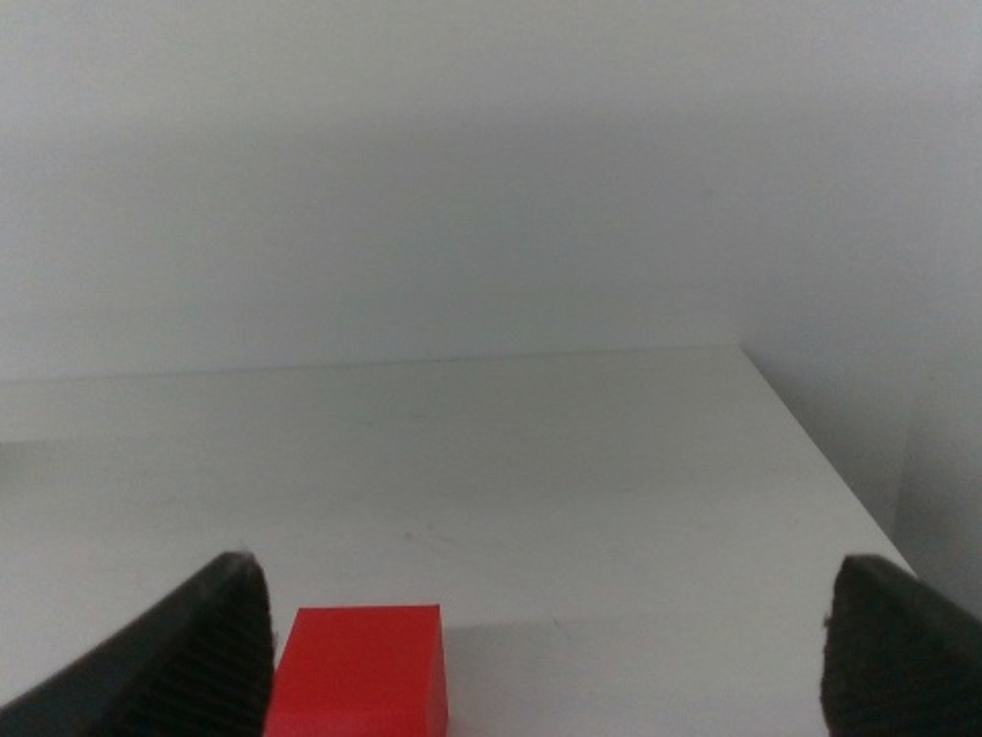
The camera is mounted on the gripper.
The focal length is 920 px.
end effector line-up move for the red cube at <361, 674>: 5.1 cm to the left and 12.3 cm down
